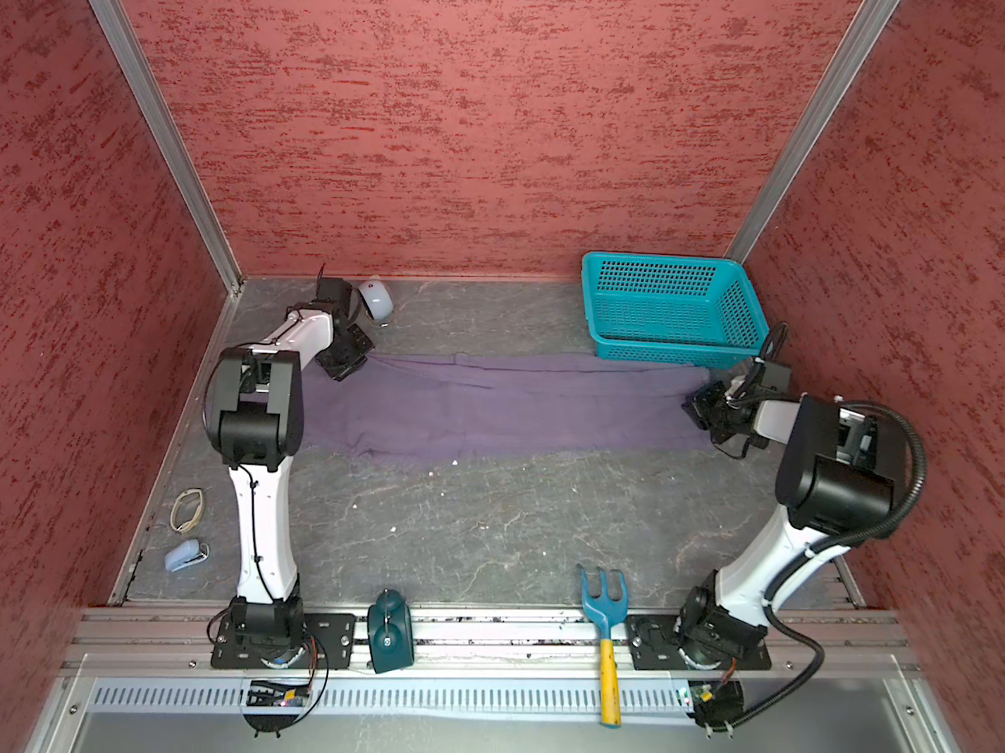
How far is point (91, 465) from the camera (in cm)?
78.9
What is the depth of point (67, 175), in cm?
73.9
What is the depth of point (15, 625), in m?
0.660
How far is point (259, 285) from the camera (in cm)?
123.2
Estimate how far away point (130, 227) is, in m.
0.885
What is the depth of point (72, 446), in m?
0.751
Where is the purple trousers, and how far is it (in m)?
(392, 409), 0.995 m
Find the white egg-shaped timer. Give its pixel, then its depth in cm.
(378, 300), 109.8 cm
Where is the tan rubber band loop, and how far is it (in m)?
(185, 527), 0.845 m
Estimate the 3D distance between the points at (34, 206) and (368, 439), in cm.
61.1
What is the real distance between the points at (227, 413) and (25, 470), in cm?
32.0
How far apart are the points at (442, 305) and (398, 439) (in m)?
0.368
